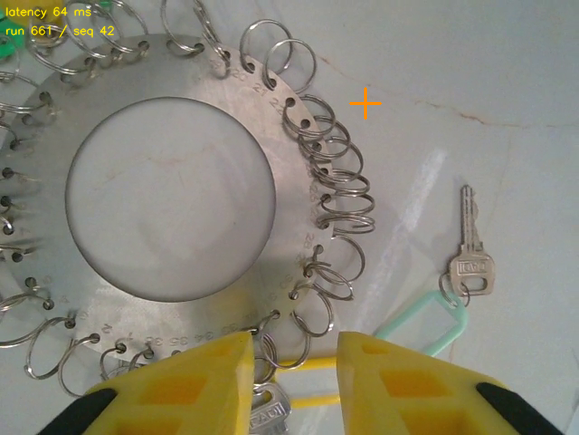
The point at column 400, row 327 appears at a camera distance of 16.5cm.
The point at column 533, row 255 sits 17.6cm from the camera.
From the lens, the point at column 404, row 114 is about 16.6cm away.
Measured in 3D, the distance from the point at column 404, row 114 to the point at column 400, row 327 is 9.9cm.
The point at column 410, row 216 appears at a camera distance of 16.7cm.
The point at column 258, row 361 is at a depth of 15.6cm.
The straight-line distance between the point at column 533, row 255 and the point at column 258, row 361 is 14.5cm.
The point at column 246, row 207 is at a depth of 15.6cm.
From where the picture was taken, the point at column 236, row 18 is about 15.5cm away.
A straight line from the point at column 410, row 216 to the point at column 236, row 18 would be 11.9cm long.
